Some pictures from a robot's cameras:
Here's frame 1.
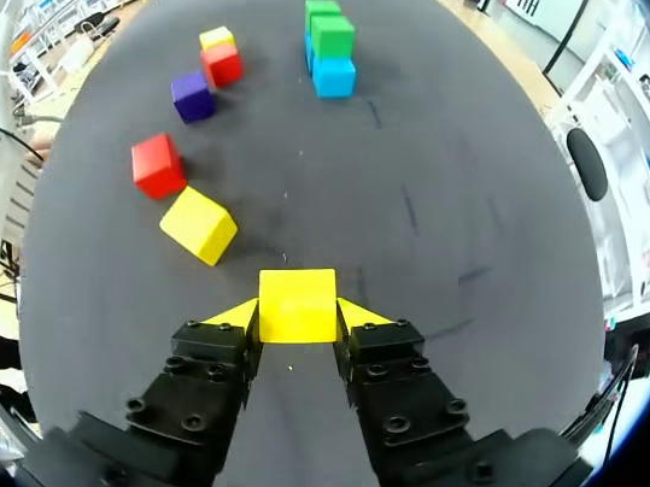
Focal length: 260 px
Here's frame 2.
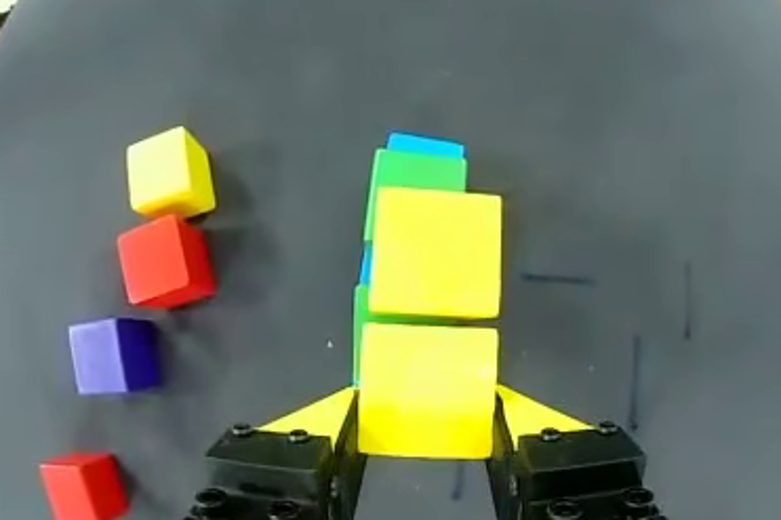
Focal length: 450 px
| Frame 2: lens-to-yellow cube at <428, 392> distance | 9.1 centimeters |
